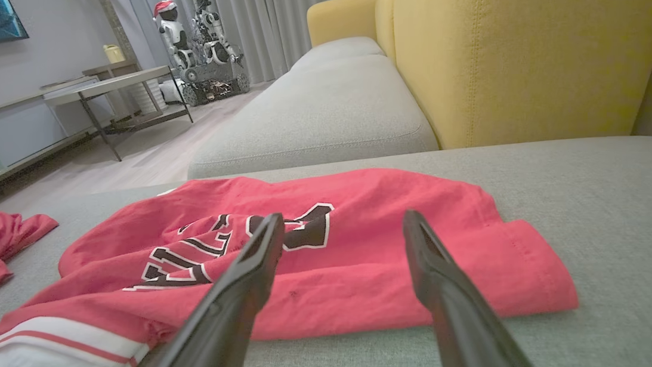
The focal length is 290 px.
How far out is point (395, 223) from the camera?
0.770 ft

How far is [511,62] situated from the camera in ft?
1.430

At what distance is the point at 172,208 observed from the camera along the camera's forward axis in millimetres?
312

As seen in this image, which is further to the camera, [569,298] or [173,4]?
[173,4]

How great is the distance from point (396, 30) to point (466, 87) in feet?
3.141

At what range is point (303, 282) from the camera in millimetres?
188

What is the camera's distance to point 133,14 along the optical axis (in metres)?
3.383

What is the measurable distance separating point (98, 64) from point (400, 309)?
3710 mm

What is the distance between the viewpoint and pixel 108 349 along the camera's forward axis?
0.587 feet

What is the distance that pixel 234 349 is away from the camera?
0.065 metres

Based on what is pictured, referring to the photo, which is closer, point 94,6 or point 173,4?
point 94,6

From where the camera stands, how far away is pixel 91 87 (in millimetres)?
1844

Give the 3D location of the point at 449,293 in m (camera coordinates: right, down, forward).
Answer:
(0.031, 0.028, 0.072)

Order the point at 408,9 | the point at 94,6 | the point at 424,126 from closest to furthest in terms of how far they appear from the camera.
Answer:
the point at 424,126, the point at 408,9, the point at 94,6

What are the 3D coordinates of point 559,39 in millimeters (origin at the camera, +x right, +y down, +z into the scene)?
(337, -209, 409)

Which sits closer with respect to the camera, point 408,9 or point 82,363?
point 82,363

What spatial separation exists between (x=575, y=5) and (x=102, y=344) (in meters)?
0.630

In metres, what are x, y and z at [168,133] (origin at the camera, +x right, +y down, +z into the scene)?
(-1.227, -0.389, 2.366)

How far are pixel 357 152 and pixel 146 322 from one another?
0.459 meters

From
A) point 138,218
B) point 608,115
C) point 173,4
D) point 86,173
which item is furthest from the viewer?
point 173,4

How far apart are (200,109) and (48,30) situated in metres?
1.284

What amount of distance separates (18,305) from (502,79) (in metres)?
0.658

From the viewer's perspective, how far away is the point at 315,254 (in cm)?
22.2
